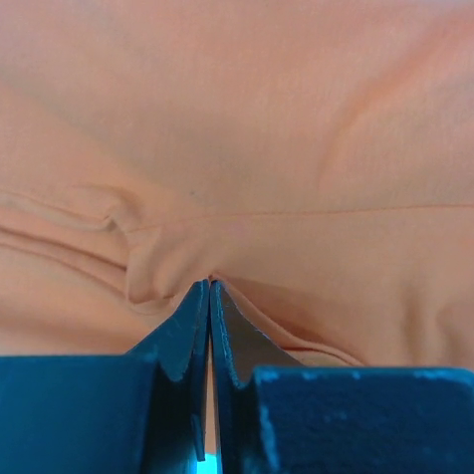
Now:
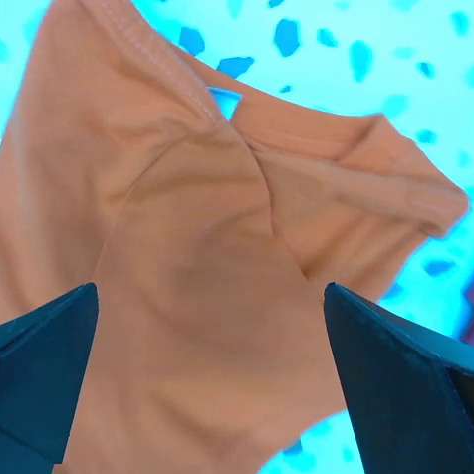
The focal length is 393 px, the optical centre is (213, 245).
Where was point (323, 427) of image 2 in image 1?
out of view
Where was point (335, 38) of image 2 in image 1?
out of view
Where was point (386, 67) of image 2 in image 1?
out of view
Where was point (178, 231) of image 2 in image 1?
out of view
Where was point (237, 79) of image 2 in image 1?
out of view
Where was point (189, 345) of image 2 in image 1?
out of view
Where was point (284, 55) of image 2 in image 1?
out of view
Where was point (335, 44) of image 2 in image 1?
out of view
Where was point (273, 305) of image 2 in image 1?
out of view
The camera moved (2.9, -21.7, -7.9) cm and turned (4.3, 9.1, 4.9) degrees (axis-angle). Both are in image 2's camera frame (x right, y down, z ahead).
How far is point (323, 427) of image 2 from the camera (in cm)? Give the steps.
Same point in image 1: out of view, so can't triangulate
Depth ~ 23.8 cm
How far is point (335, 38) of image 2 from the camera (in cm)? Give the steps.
Same point in image 1: out of view, so can't triangulate
Depth ~ 20.2 cm
